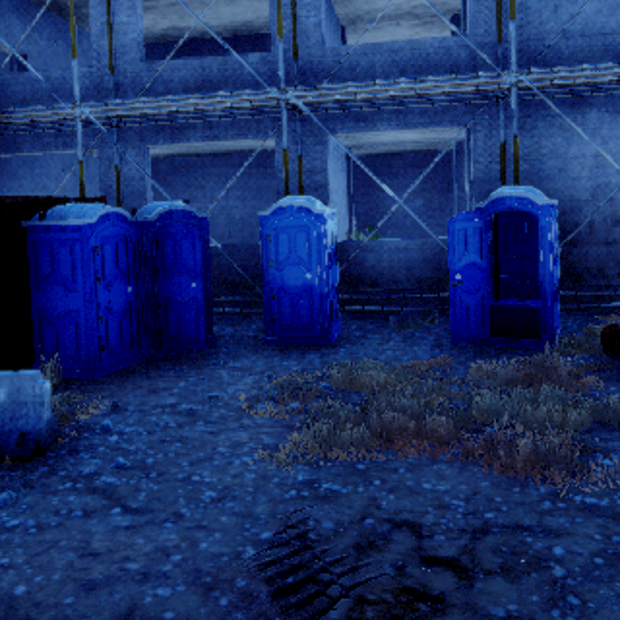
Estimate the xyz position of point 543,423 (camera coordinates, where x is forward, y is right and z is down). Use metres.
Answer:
(6.13, 2.24, 1.05)

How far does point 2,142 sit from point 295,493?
12.1 metres

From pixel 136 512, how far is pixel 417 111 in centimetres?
973

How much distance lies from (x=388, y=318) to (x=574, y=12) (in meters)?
6.90

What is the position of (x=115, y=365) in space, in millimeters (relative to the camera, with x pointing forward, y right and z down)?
(9113, -2824, 755)

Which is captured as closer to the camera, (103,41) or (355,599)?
(355,599)

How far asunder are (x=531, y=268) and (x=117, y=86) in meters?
9.31

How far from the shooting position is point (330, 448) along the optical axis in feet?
19.6

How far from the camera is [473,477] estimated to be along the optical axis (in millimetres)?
5269

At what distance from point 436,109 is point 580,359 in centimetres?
585

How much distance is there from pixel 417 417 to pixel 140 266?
5.42 metres

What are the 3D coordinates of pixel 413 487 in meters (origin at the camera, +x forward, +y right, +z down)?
(5.13, 0.82, 1.38)

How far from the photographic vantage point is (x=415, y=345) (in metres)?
9.96

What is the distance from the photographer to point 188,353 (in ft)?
33.0

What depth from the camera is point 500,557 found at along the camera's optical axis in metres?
4.13

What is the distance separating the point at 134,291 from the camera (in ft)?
30.9

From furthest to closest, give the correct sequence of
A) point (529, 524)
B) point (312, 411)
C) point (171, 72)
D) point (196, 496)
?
1. point (171, 72)
2. point (312, 411)
3. point (196, 496)
4. point (529, 524)

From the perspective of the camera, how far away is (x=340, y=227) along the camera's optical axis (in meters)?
18.1

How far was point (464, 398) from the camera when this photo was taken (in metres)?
7.25

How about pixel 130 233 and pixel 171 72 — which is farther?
pixel 171 72

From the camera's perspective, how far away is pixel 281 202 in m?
10.0

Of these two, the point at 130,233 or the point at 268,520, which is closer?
the point at 268,520

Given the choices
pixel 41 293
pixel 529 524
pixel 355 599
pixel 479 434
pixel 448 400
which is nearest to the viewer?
pixel 355 599
